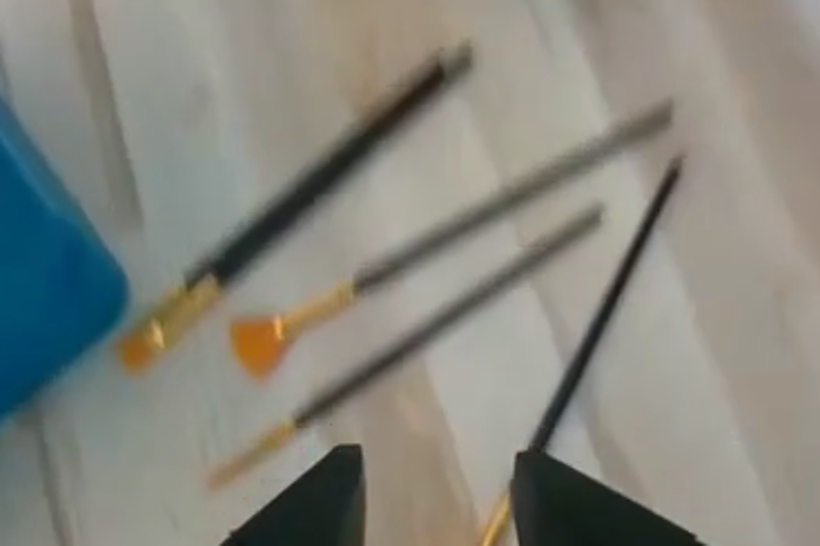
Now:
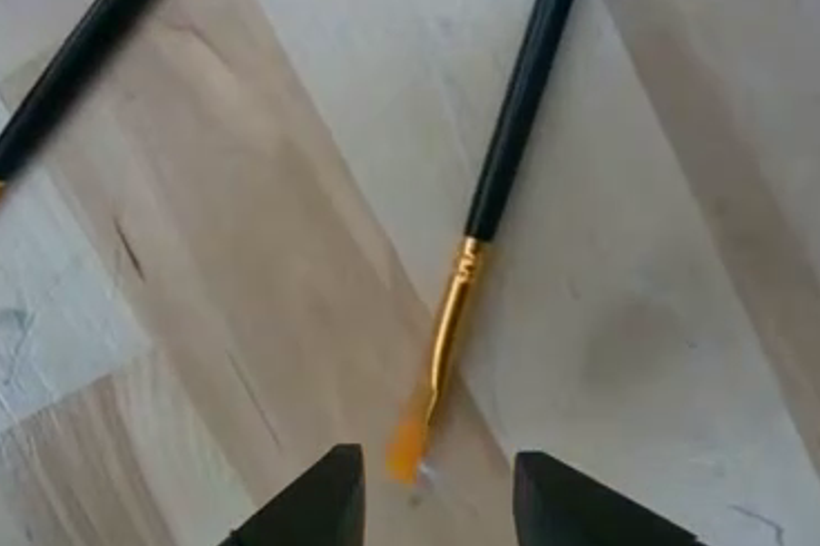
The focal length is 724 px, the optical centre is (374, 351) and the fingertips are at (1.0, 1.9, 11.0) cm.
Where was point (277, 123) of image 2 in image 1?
[431, 432]
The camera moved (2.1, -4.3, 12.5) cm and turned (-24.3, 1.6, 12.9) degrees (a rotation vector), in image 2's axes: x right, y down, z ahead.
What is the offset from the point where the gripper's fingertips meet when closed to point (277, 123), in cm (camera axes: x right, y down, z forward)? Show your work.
Same point in image 1: (431, 432)
Lens distortion: small
Corrected for the turn = (431, 432) rotated by (24.3, -1.6, -12.9) degrees = (394, 106)
Shift in x = 394 - 277 = 117 px
Pixels from centre = 394 - 374 = 20 px
Depth = (focal length * move right - pixels from centre * move ahead) / shift = (724 * 2.1 - 20 * 12.5) / 117 = (1520.4 - 250) / 117 = 1270.4 / 117 = 10.9 cm
Right of the camera = (x - centre x) * depth / focal length = (277 - 374) * 10.9 / 724 = -1.5 cm
Down from the camera = (y - centre y) * depth / focal length = (123 - 351) * 10.9 / 724 = -3.4 cm
Offset = (right, down, depth) - fingertips = (-1.5, -3.4, 10.9) - (1.0, 1.9, 11.0) = (-2.5, -5.3, -0.1) cm
Between the fingers? no
